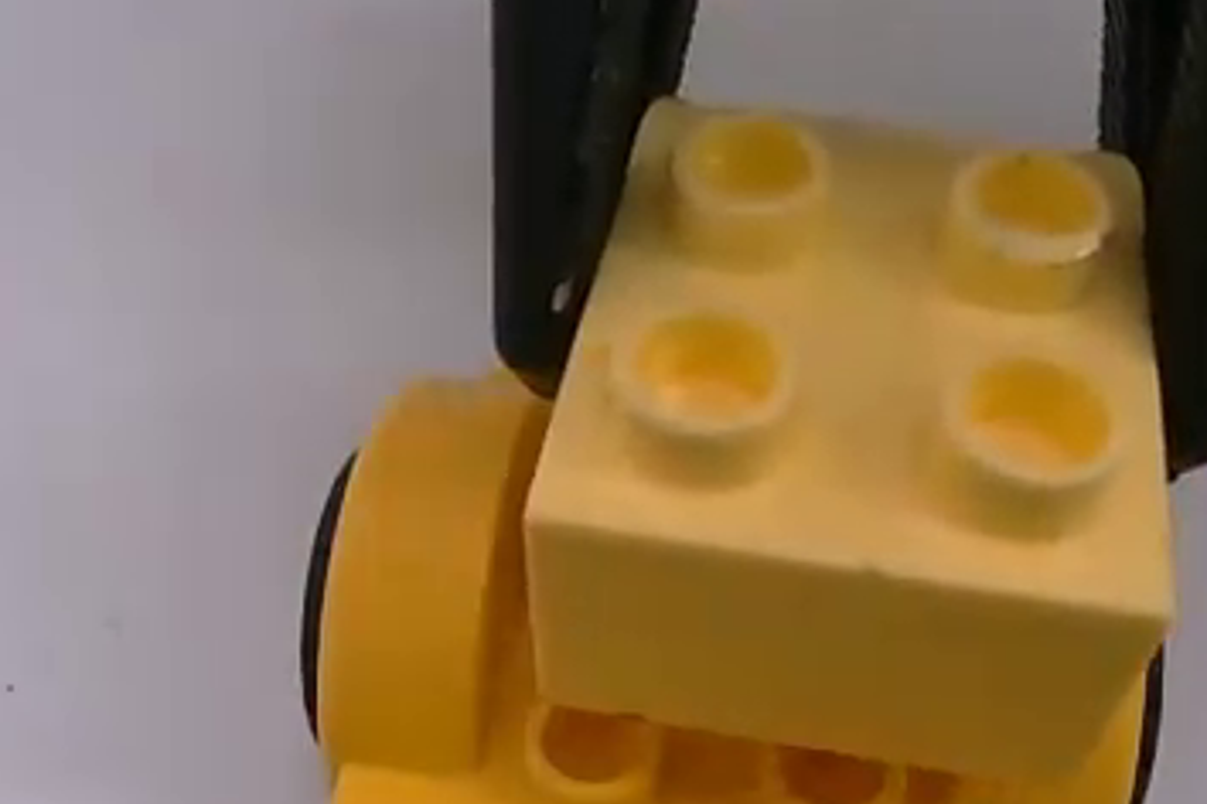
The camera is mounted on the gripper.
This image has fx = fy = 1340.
narrower than 70 mm, the pale yellow two-by-two block at (857, 325)?
1. Yes
2. No
1
How far away does the pale yellow two-by-two block at (857, 325) sit from the point where this was shot?
1. 137 mm
2. 76 mm
3. 250 mm
2
